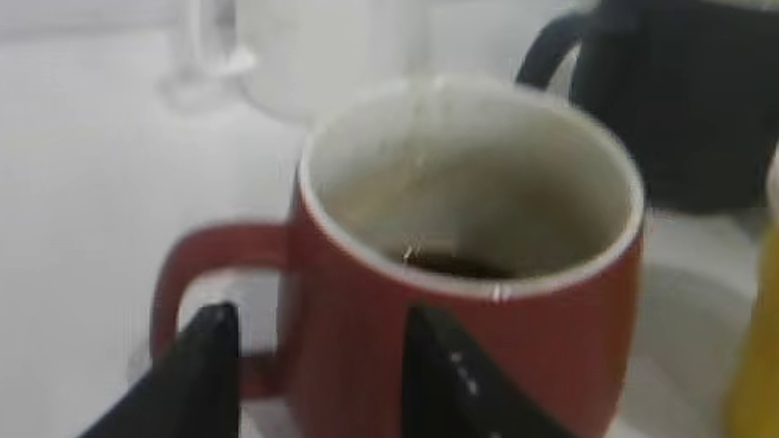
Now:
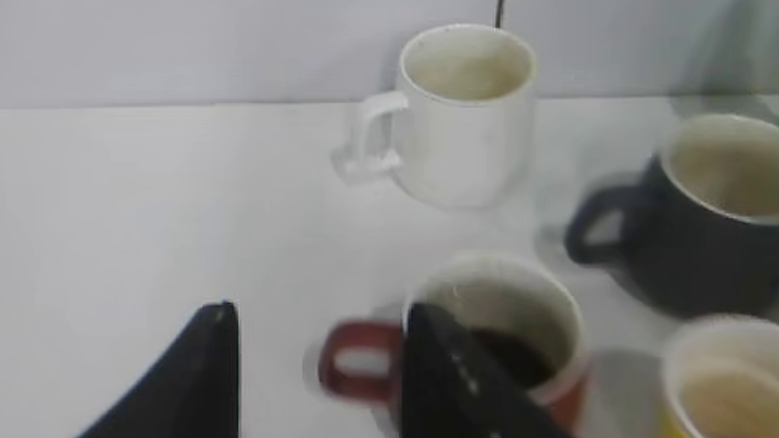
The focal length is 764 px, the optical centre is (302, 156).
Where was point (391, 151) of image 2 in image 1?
[240, 49]
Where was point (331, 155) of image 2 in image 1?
[154, 82]
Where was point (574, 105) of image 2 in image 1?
[464, 4]
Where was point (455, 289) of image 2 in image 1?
[377, 154]
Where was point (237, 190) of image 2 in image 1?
[11, 137]
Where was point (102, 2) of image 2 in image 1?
out of view
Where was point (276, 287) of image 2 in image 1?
[77, 252]
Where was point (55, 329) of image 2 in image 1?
out of view
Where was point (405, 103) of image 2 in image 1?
out of view
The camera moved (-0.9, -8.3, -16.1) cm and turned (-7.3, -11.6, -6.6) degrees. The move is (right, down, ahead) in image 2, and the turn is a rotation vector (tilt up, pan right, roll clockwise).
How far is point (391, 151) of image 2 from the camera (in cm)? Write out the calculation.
In image 1: (240, 49)
Lens distortion: small
Without the rotation = (240, 49) rotated by (7.3, 11.6, 6.6) degrees = (415, -51)
Parallax in y = -51 - 151 = -202 px
Pixels from centre = -51 - 156 = -207 px
Depth = (focal length * move down - pixels from centre * move ahead) / parallax = (764 * (-8.3) - (-207) * (-16.1)) / (-202) = (-6341.2 - 3332.7) / (-202) = -9673.9 / (-202) = 47.9 cm
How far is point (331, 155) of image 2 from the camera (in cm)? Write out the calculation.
In image 1: (154, 82)
Lens distortion: small
Without the rotation = (154, 82) rotated by (7.3, 11.6, 6.6) degrees = (324, -24)
Parallax in y = -24 - 155 = -179 px
Pixels from centre = -24 - 156 = -180 px
Depth = (focal length * move down - pixels from centre * move ahead) / parallax = (764 * (-8.3) - (-180) * (-16.1)) / (-179) = (-6341.2 - 2898) / (-179) = -9239.2 / (-179) = 51.6 cm
